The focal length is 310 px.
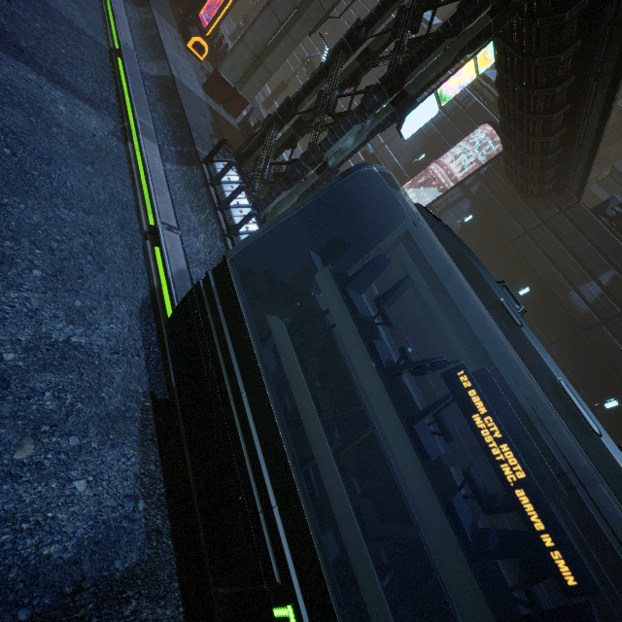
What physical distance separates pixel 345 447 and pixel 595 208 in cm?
2013

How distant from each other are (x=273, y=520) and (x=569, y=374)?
18.4 metres

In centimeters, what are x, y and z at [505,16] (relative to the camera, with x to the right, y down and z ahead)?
(515, -779, 822)

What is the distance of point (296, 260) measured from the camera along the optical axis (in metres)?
5.79

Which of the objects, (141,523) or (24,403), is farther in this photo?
(141,523)

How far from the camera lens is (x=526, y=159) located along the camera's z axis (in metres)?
14.8

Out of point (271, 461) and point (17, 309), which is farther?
point (17, 309)

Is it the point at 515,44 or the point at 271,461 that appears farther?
the point at 515,44

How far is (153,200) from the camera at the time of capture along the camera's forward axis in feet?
28.3

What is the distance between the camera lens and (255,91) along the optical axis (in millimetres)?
16578

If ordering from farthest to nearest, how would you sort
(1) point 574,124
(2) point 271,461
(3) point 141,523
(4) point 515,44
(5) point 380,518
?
(1) point 574,124 > (4) point 515,44 > (5) point 380,518 > (3) point 141,523 > (2) point 271,461

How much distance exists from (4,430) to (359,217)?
6.23m

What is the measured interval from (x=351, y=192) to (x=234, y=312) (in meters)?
2.57

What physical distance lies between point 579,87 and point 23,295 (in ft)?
55.9

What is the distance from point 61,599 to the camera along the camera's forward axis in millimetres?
4027

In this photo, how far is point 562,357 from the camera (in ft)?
53.3

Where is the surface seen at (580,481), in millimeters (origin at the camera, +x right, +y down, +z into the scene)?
(5372, 3398, 6195)

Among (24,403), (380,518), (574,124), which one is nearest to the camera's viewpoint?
(24,403)

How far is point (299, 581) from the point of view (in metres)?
3.52

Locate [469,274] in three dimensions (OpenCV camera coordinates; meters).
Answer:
(2.05, -0.47, 4.01)

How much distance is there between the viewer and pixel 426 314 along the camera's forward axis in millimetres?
20469

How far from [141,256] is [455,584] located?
8813mm

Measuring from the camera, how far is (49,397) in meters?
5.05
